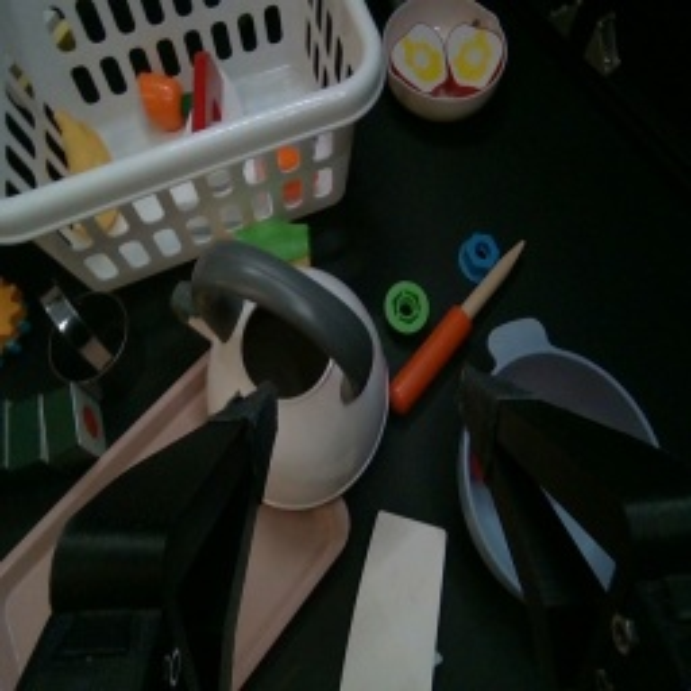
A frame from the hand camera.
### How far back from the lens is the spot at (x=452, y=551)?
268 mm

### Of the spot at (x=39, y=541) and the spot at (x=665, y=238), which one is farther from the camera?
the spot at (x=665, y=238)

### which of the spot at (x=31, y=271) and the spot at (x=60, y=184) does the camera see from farther away
the spot at (x=31, y=271)

